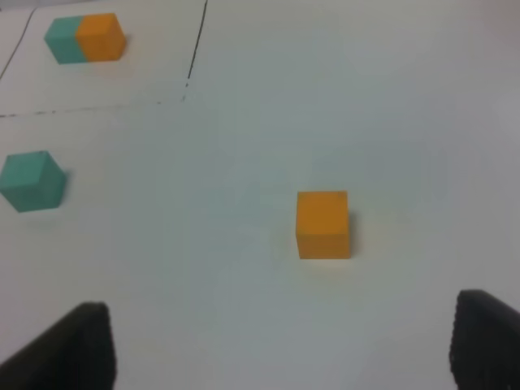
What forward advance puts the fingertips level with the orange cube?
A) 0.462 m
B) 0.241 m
B)
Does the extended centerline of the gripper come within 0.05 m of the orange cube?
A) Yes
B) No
B)
